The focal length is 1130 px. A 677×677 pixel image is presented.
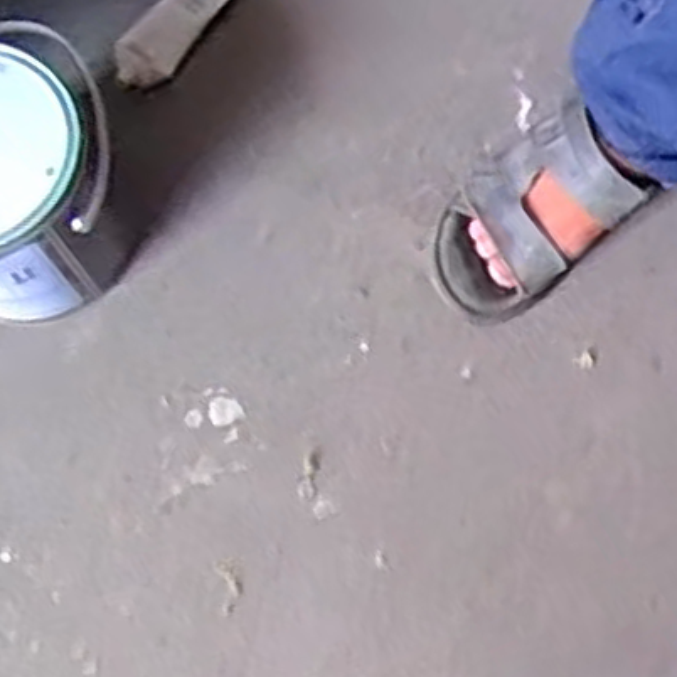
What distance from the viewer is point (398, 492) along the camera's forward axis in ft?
2.785

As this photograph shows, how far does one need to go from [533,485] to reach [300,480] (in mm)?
175

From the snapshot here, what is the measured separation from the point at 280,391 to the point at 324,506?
9.7 cm

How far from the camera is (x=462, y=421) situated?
2.830 ft

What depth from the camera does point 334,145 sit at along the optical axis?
931 mm

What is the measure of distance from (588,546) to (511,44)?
41.6 centimetres

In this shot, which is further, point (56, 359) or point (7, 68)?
point (56, 359)

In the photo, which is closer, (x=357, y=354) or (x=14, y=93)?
(x=14, y=93)

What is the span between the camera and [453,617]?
822mm

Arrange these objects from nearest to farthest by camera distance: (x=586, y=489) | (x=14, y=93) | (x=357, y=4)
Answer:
(x=14, y=93) < (x=586, y=489) < (x=357, y=4)

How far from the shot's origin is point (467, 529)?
2.751 feet

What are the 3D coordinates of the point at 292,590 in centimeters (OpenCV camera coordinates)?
(-3.4, 18.6, 82.7)

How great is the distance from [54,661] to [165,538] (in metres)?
0.121

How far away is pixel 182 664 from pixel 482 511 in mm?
249

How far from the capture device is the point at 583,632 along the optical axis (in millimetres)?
812

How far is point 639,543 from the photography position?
83.3 cm

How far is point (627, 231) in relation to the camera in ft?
2.914

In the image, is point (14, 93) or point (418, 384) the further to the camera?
point (418, 384)

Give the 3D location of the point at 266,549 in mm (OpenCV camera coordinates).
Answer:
(-53, 157, 835)

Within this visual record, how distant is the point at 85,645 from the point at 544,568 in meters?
0.344

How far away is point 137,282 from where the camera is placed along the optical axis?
89.4cm

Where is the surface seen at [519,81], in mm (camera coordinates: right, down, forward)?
(147, -207, 925)

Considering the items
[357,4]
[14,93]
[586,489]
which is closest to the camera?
[14,93]
